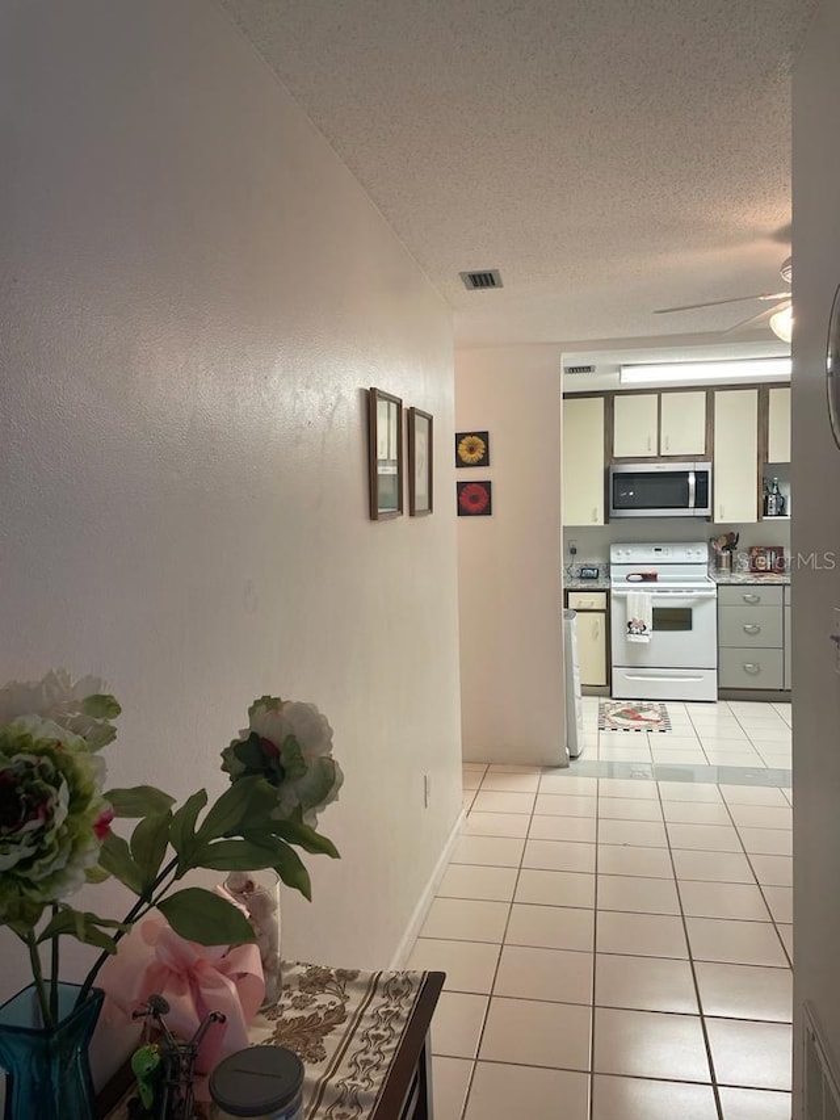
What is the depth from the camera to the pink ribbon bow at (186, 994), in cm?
108.4
